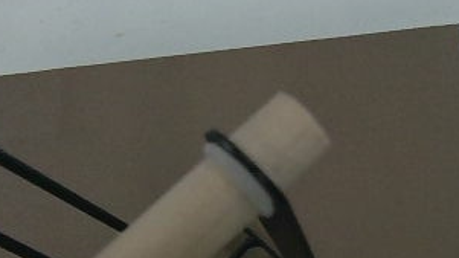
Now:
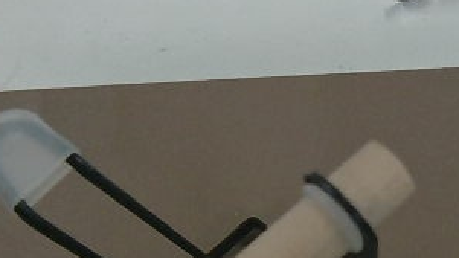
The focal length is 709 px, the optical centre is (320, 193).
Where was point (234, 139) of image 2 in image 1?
[185, 117]
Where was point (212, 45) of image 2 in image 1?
[171, 27]
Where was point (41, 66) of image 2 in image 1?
out of view
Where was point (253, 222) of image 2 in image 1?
hidden
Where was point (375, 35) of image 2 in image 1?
[338, 7]
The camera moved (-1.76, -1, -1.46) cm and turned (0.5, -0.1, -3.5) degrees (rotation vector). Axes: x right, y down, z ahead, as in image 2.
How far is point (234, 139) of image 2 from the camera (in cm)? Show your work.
Match in image 1: (185, 117)
Lens distortion: small
Corrected for the turn = (185, 117) rotated by (-0.5, 0.1, 3.5) degrees = (191, 115)
Disparity in x = 191 − 234 = -43 px
Pixels from centre = 191 − 320 = -129 px
Depth = (focal length × move right − pixels from centre × move ahead) / disparity = (709 × (-1.76) − (-129) × (-1.46)) / (-43) = (-1247.84 − 188.34) / (-43) = -1436.18 / (-43) = 33.4 cm
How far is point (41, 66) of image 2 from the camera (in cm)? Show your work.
Match in image 1: out of view, so can't triangulate
Estimated depth ≈ 47.9 cm
